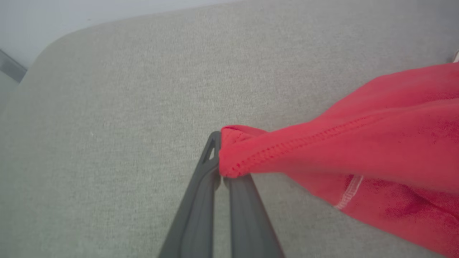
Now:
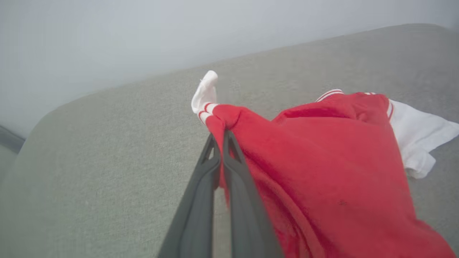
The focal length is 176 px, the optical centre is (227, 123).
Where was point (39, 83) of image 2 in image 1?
[46, 10]
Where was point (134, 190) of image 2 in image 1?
[147, 126]
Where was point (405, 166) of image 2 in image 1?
out of view
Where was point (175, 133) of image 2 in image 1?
[198, 70]
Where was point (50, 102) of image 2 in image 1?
[59, 35]
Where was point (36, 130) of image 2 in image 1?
[41, 57]
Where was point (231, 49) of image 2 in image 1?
out of view
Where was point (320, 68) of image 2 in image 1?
[381, 17]
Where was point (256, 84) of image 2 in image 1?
[301, 24]
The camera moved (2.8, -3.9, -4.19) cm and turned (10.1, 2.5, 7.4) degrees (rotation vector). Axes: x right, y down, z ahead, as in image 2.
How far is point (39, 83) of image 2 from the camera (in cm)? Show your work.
In image 1: (46, 10)
Lens distortion: too large to triangulate
Depth ≈ 48.9 cm
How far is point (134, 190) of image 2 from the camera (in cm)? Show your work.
In image 1: (147, 126)
Lens distortion: small
Corrected for the turn = (147, 126) rotated by (-10.1, -2.5, -7.4) degrees = (139, 169)
Disparity in y = 169 − 190 = -21 px
Pixels from centre = 169 − 123 = 46 px
Depth = (focal length × move down − pixels from centre × move ahead) ÷ disparity = (176 × (-3.9) − 46 × (-4.19)) ÷ (-21) = (-686.4 − (-192.74)) ÷ (-21) = -493.66 ÷ (-21) = 23.5 cm
